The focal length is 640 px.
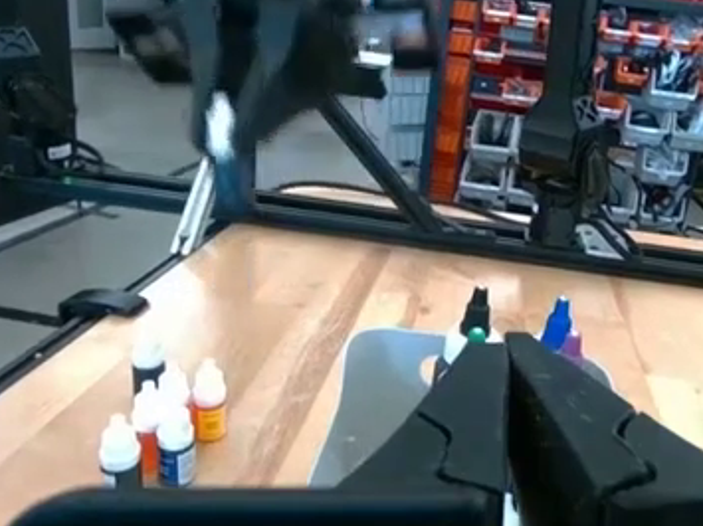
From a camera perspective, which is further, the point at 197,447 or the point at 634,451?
the point at 197,447

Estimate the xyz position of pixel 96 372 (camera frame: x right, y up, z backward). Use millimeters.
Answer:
(-166, -72, -450)

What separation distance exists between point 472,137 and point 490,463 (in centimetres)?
236.6

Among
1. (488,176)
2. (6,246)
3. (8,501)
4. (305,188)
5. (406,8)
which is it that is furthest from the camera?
(6,246)

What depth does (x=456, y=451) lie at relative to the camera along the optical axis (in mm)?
64

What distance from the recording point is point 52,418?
1.326 feet

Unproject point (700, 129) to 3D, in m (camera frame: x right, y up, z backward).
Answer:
(1.185, 0.455, -2.018)

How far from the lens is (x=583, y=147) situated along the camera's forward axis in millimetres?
630

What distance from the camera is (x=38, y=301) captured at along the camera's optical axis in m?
2.377

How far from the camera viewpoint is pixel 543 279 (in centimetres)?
64.7

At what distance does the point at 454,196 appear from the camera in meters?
2.537

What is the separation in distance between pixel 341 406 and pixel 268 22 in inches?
7.61

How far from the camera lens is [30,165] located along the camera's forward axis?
77.5 cm

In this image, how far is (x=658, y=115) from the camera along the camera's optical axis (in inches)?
81.44

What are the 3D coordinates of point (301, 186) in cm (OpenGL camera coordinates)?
(-6.1, 10.0, -84.9)

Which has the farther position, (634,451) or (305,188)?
(305,188)

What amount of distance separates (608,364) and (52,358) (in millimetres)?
407

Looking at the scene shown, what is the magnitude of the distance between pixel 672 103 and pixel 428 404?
7.513ft

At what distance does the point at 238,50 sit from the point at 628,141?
2.096 metres

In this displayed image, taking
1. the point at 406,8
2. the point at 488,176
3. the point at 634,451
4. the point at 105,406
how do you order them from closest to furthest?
the point at 634,451 < the point at 406,8 < the point at 105,406 < the point at 488,176

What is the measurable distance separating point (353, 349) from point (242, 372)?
5.63 inches

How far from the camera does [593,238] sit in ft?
2.255

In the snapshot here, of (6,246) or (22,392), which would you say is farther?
(6,246)
